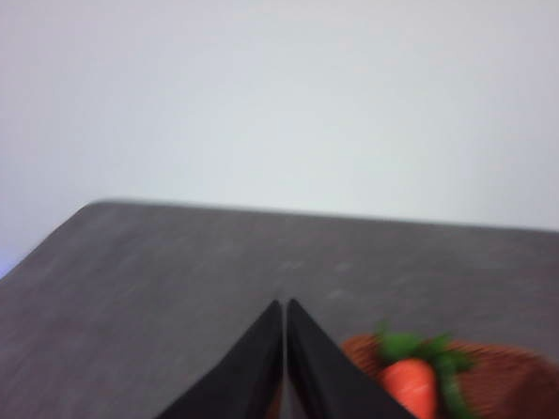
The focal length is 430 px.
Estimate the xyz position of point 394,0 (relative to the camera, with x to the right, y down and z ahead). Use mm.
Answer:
(183, -335, 681)

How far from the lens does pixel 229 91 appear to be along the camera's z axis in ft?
2.41

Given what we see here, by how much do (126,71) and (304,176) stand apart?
35.3 cm

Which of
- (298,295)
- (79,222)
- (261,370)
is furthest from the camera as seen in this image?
(79,222)

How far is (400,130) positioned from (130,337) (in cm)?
56.2

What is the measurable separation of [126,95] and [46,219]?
0.28 meters

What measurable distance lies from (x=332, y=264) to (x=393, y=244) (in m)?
0.15

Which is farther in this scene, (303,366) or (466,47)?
(466,47)

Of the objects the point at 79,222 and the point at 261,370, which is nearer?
the point at 261,370

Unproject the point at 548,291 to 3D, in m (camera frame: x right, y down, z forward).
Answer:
(0.415, 0.127, 0.654)

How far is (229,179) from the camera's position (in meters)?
0.79

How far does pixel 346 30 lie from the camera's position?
700 mm

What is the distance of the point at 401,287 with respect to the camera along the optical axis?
63.2cm

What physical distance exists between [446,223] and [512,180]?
0.478ft

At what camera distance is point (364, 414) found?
2.80 inches

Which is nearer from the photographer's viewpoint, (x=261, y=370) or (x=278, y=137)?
(x=261, y=370)

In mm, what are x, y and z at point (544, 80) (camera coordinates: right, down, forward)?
(461, -225, 734)

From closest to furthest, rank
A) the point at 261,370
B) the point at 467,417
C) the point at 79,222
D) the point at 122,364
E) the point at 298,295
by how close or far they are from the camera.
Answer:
the point at 261,370 → the point at 467,417 → the point at 122,364 → the point at 298,295 → the point at 79,222

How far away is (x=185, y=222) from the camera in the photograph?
79.8 centimetres

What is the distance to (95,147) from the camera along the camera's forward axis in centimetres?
76.2

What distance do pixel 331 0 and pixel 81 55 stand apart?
0.41m

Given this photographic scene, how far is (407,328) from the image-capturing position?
54.0cm

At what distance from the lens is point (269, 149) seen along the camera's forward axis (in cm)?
77.6
